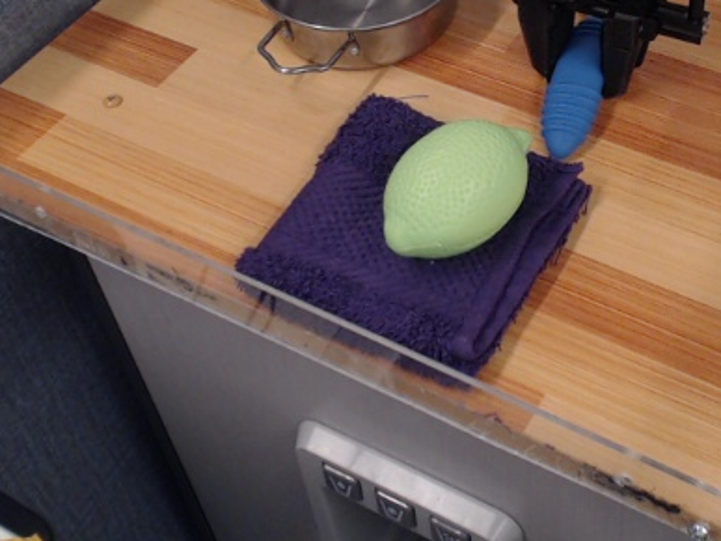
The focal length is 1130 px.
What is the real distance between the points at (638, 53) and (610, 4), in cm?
2.3
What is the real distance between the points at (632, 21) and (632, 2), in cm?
0.9
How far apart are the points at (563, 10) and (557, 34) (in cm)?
1.1
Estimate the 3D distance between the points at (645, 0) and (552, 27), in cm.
5.0
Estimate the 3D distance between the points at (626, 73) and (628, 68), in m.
0.004
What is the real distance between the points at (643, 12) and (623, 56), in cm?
2.3
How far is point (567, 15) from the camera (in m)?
0.51
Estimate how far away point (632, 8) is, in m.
0.46
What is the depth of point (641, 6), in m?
0.46
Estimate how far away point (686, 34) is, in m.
0.46
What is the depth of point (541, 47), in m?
0.49
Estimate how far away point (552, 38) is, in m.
0.50
